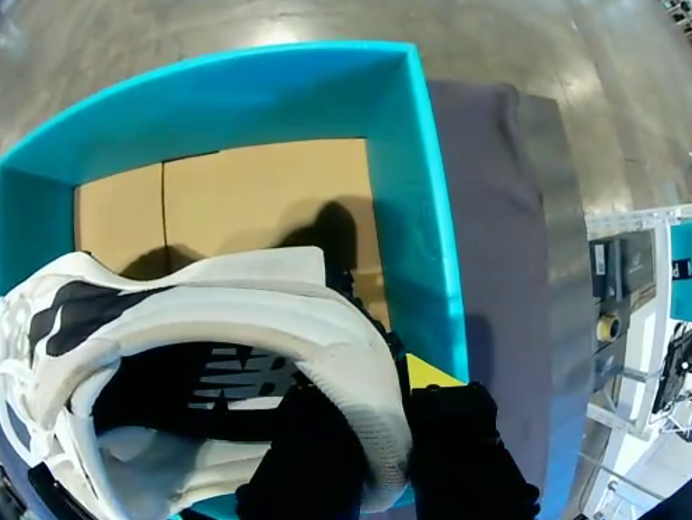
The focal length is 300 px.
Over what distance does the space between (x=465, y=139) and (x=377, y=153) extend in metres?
0.128

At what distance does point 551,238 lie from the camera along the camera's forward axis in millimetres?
313

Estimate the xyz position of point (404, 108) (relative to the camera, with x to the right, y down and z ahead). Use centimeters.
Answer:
(3.3, -9.2, 16.1)

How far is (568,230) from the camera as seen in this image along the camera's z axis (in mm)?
318

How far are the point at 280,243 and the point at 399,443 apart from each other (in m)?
0.218

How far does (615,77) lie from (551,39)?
0.831 metres

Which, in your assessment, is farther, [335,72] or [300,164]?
[300,164]

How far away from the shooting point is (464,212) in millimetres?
290

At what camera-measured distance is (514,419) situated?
31.2 centimetres

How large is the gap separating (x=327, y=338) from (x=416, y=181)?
120 millimetres

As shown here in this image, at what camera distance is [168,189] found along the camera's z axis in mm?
247

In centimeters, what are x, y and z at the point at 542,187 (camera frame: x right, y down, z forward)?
(24.9, -9.3, 30.8)

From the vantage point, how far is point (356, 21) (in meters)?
1.053

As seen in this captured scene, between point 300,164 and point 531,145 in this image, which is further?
point 531,145

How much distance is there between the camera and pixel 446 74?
1.114m

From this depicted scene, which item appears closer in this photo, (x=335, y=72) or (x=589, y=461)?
(x=335, y=72)

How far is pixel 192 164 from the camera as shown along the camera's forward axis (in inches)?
9.81

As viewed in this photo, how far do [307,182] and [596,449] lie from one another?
273.8 centimetres

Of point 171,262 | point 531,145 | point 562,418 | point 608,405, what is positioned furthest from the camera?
point 608,405

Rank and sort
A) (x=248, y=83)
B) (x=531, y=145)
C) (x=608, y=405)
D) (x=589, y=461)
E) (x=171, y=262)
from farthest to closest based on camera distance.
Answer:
(x=589, y=461) → (x=608, y=405) → (x=531, y=145) → (x=171, y=262) → (x=248, y=83)

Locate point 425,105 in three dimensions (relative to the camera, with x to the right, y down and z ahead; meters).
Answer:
(0.042, -0.085, 0.143)

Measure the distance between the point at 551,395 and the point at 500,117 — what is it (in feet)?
1.307

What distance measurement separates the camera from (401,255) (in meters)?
0.215
